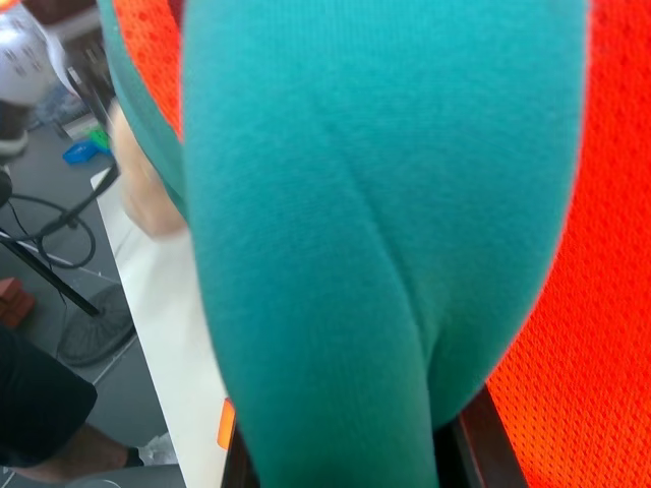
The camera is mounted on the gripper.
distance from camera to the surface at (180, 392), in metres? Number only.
0.288
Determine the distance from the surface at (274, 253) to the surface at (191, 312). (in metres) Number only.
0.312
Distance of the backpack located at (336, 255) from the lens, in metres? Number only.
0.053
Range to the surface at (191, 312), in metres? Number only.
0.341
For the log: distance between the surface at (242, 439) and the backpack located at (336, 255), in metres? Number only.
0.032
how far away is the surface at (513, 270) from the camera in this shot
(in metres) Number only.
0.057
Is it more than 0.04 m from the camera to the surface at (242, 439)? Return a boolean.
True
